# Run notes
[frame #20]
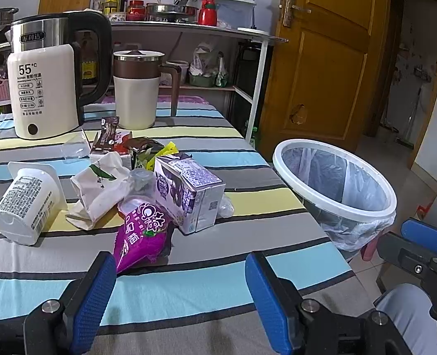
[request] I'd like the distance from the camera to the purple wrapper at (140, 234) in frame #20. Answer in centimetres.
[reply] 18.5 cm.
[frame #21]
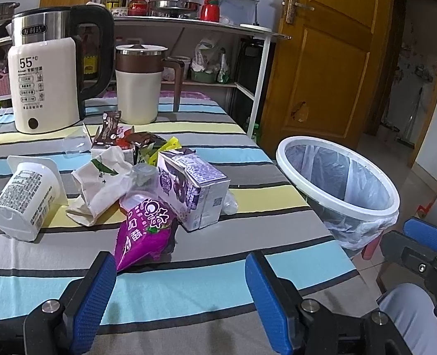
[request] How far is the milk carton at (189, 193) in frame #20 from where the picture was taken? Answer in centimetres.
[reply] 22.0 cm.
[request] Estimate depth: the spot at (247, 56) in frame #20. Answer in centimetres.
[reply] 136.8 cm.
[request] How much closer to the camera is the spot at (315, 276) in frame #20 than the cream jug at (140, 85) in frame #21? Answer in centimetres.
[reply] 16.8 cm.
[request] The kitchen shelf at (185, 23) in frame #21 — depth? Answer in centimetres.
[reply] 91.3 cm.
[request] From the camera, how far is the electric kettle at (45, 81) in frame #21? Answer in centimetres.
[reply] 31.9 cm.
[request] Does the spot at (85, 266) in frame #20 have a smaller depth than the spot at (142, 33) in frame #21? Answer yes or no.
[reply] Yes.
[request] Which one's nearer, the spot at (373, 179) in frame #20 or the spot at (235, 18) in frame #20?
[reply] The spot at (373, 179) in frame #20.
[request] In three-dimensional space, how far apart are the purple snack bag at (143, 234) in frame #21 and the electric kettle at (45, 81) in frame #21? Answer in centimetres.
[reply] 32.9 cm.
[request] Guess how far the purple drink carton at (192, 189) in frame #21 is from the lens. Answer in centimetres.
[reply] 21.7 cm.
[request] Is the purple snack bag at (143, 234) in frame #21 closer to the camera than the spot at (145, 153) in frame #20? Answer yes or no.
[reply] Yes.
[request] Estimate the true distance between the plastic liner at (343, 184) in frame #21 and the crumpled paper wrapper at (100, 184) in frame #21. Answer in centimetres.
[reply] 48.7 cm.
